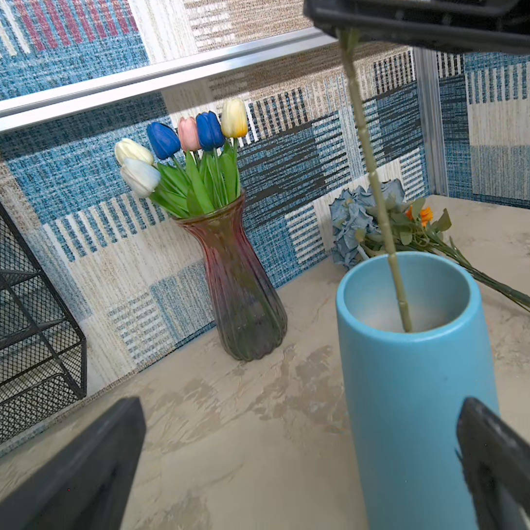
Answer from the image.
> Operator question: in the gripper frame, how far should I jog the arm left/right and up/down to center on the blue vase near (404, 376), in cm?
right: 4.6, down: 3.1
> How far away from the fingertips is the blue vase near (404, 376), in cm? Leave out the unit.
6.8
